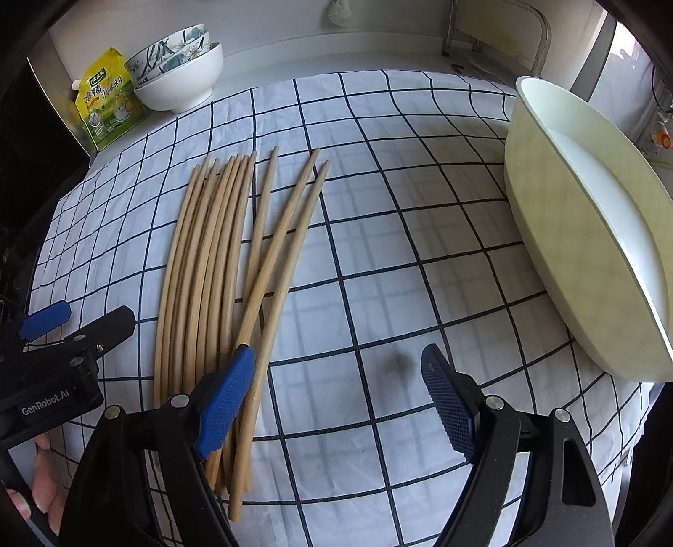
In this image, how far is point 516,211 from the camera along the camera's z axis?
0.14 m

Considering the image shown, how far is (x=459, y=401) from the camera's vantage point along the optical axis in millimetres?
74

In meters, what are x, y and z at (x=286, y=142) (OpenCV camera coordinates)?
(-0.044, -0.123, 0.194)

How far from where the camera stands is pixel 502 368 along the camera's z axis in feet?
0.39

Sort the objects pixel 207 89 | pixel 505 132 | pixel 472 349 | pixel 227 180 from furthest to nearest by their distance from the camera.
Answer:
pixel 207 89, pixel 505 132, pixel 227 180, pixel 472 349

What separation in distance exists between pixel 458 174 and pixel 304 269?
0.14 meters

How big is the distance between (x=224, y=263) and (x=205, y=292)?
22 millimetres

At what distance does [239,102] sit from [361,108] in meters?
0.13

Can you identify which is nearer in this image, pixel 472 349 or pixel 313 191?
pixel 472 349

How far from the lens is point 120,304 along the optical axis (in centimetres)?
14.5

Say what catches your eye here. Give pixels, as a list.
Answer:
- pale oval dish (589, 236)

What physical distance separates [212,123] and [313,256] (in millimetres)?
204

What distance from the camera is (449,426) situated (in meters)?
0.08

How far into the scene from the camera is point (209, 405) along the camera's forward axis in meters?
0.07

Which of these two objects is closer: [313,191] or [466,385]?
[466,385]

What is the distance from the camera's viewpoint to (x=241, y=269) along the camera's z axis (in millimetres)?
149

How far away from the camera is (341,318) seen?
136 mm

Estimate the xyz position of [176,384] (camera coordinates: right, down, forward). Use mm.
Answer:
(-91, 55, 118)
